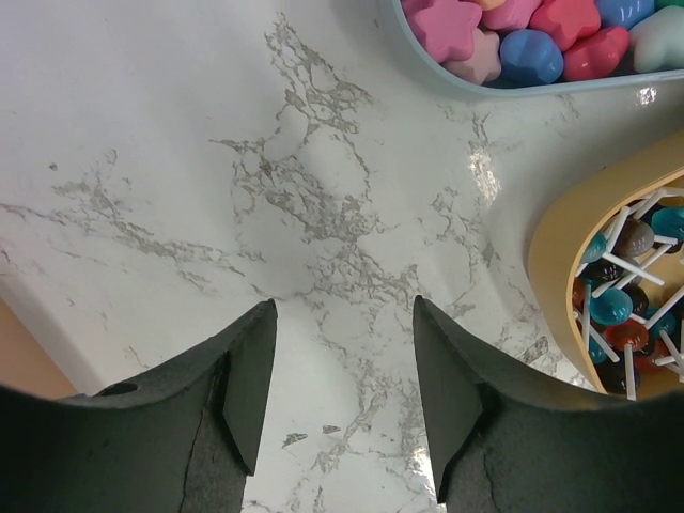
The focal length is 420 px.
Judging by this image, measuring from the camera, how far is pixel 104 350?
20.2 cm

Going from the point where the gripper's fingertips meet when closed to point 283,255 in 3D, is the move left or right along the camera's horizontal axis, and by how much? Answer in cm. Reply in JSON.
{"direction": "left", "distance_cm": 2.7}

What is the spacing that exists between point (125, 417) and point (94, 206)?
16.1cm

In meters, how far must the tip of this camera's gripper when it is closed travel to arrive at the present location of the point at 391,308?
0.054

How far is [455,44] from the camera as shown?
5.41 inches

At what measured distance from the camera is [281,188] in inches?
7.15

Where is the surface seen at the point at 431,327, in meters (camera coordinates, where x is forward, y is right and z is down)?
(0.117, 0.023, 0.019)

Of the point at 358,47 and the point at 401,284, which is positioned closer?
the point at 358,47

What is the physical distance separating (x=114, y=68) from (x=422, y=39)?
0.122 metres

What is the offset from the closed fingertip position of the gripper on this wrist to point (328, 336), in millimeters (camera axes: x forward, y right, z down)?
(53, -8, 19)

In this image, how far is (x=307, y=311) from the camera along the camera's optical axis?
198 mm

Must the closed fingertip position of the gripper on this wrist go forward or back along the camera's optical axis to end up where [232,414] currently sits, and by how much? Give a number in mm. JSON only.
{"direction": "back", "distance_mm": 55}

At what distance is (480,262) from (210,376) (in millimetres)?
143

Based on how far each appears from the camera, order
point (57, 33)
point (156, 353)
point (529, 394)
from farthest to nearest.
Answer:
point (156, 353) → point (57, 33) → point (529, 394)

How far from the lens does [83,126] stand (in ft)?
0.565

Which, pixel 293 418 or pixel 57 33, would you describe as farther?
pixel 293 418

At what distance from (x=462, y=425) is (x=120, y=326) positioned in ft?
0.571

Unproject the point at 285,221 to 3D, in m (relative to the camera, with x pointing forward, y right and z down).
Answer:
(0.186, -0.027, -0.016)

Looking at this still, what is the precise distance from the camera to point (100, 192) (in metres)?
0.180

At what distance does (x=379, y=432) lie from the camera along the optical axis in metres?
0.219

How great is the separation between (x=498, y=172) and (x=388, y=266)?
63 millimetres

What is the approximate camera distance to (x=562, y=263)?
0.507 ft

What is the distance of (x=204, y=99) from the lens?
0.559 ft

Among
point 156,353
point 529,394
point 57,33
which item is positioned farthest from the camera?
point 156,353

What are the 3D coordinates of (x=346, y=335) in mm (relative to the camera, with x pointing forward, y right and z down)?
(202, -1, 37)

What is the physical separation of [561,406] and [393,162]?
0.441ft
